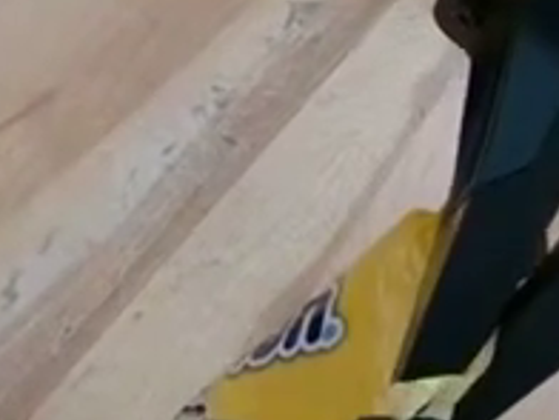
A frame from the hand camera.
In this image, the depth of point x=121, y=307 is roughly 296 mm.
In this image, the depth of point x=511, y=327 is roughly 120 mm.
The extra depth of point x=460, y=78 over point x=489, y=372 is 355 mm.
